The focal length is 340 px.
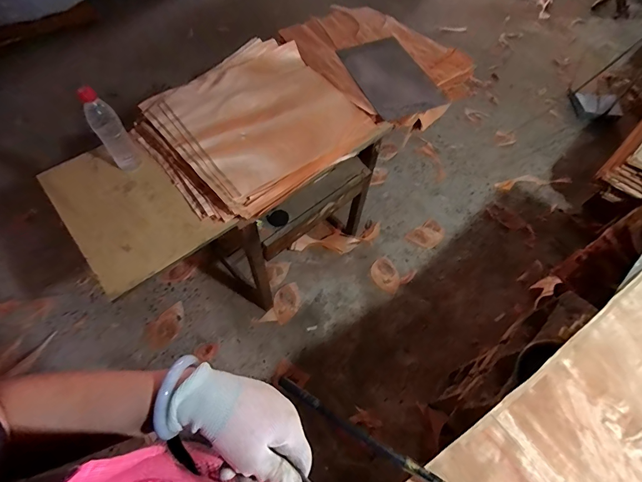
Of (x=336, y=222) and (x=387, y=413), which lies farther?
(x=336, y=222)

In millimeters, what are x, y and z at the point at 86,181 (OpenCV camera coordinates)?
(-608, -155, 885)

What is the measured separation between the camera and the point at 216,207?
2.689 feet

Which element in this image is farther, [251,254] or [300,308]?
[300,308]

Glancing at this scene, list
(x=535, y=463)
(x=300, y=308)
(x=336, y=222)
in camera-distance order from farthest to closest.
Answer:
(x=336, y=222), (x=300, y=308), (x=535, y=463)

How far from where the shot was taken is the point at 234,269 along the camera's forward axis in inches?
61.80

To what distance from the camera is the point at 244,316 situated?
1.460 m

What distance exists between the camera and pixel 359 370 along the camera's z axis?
54.31 inches

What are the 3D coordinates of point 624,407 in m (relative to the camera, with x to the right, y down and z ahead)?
(0.501, 0.274, 0.563)

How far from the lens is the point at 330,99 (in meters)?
0.996

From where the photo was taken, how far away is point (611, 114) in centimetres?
217.5

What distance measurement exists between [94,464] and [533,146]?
2.445 metres

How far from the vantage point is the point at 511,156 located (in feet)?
6.573

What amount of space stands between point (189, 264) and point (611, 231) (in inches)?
66.42

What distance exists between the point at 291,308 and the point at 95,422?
118.0 cm

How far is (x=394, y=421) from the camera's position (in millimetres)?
1287

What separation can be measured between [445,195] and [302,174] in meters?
1.215

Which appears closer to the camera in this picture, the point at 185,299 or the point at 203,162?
the point at 203,162

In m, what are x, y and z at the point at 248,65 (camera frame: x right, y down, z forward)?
(-0.217, -0.525, 1.022)

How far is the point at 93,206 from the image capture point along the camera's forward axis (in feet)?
2.842

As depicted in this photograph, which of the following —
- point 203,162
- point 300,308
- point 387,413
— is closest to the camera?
point 203,162

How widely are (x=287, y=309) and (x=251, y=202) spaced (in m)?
0.783

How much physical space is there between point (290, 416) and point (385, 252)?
1372 mm
